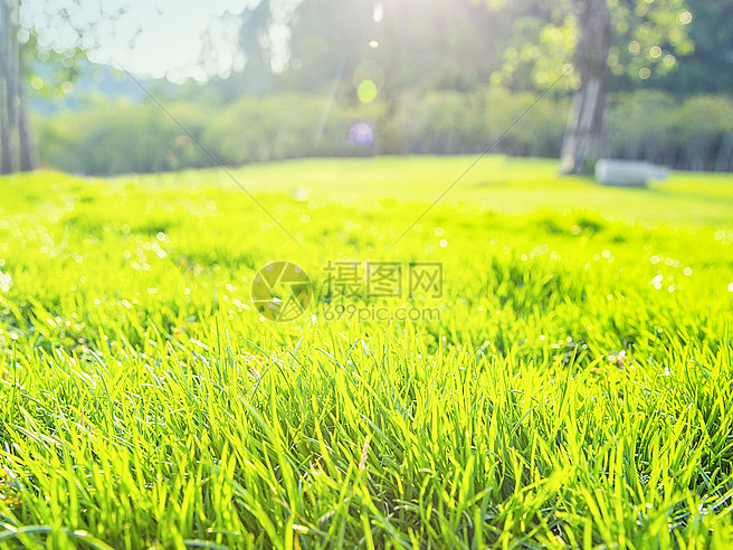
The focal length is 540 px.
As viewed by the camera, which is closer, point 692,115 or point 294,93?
point 294,93

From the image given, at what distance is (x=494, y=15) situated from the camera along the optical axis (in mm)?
37773

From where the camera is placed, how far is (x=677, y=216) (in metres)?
9.44

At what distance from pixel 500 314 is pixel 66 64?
76.4 ft

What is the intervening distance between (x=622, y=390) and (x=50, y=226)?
5192 millimetres

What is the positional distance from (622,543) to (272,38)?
5.05 meters

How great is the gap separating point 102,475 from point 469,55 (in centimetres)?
2251

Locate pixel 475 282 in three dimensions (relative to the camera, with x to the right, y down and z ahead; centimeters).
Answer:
(58, 4, 292)

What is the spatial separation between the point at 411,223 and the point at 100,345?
165 inches

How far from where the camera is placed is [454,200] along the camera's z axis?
9.94 m

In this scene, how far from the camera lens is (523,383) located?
142cm

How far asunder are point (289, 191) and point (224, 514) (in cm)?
1131

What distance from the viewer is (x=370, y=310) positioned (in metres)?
2.40

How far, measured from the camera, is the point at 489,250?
3643mm

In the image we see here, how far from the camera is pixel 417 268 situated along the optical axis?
337 cm

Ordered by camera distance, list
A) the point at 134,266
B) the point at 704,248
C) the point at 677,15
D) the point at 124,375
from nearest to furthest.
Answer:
1. the point at 124,375
2. the point at 134,266
3. the point at 704,248
4. the point at 677,15

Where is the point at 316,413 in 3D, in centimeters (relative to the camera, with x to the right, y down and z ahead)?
(-12, 32, 123)

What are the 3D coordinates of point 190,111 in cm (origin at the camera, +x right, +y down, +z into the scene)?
(-555, -514, 1692)

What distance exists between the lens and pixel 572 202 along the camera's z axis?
11.6 meters

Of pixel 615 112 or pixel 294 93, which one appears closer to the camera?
pixel 294 93

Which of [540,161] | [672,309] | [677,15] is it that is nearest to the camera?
[672,309]

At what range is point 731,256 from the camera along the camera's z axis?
14.2 ft

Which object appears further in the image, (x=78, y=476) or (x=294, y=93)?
(x=294, y=93)
